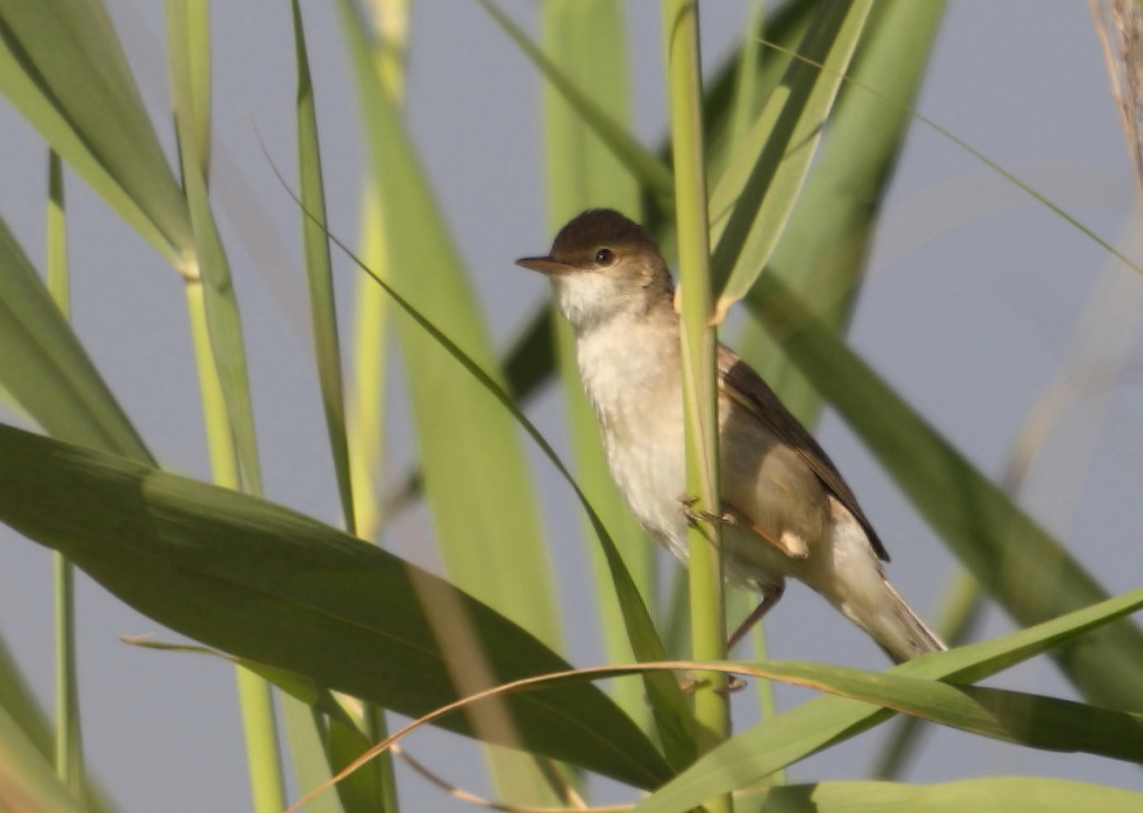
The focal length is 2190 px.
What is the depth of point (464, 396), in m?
0.31
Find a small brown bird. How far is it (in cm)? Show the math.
Location: (753, 438)
Edge pixels: (551, 248), (902, 659)
Apparent size = √((902 − 551)² + (659 − 248)²) = 540 px
True size ≈ 11.8 cm
Distance from the camera = focal length × true size / apparent size = 2190 × 11.8 / 540 = 47.9 cm
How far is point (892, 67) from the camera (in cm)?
36.7
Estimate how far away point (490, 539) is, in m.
0.30
